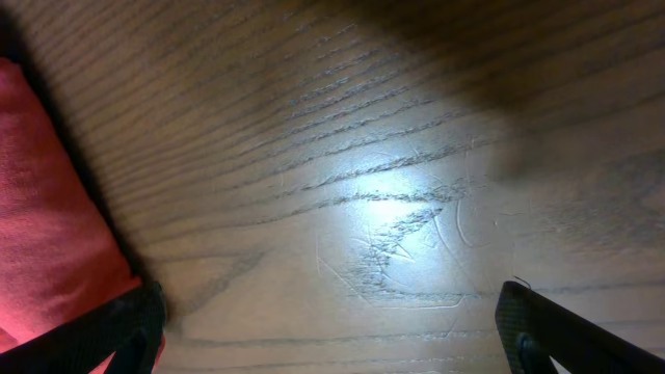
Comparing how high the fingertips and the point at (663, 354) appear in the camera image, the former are higher.
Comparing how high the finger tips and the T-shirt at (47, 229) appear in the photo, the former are lower.
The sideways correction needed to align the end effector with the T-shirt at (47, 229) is 126 millimetres to the left.
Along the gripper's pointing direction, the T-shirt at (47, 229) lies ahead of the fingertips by 55 millimetres.
